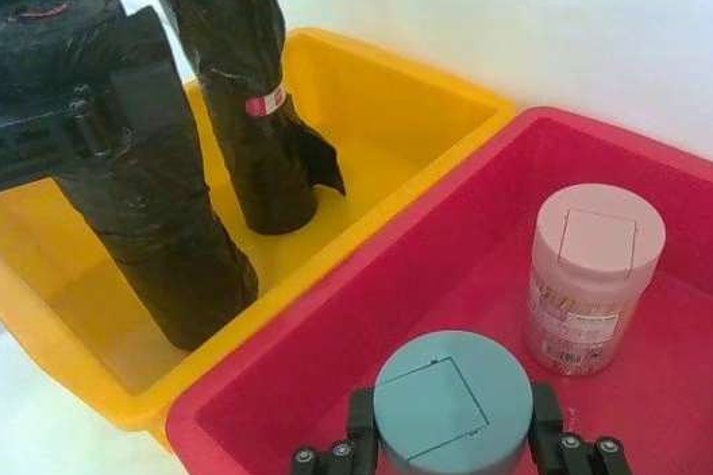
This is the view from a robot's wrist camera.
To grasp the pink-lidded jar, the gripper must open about 4.6 centimetres.
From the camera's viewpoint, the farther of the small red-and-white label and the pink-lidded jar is the small red-and-white label.
